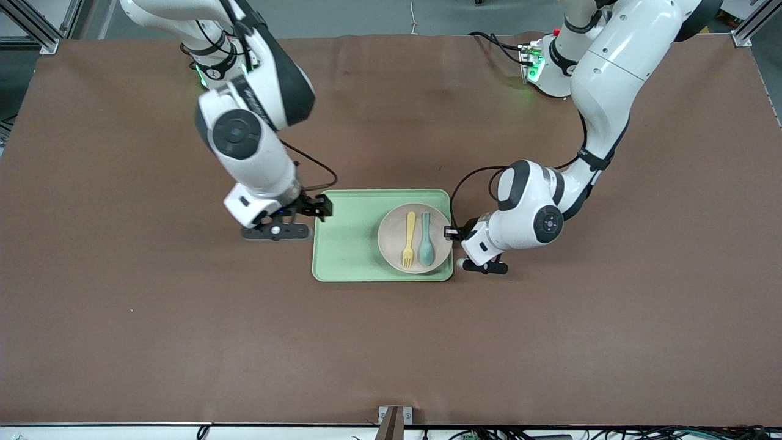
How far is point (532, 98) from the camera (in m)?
1.289
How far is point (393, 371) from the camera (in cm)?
100.7
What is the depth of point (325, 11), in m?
2.563
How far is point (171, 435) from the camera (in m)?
0.971
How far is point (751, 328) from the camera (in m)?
1.016
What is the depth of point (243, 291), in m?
1.086
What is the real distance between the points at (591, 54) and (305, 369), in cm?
91.6
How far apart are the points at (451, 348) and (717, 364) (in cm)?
65.0
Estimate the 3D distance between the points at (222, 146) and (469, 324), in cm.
76.0
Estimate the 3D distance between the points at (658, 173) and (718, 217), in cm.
19.3
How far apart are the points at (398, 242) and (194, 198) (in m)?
0.619
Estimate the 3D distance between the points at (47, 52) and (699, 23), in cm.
185.1
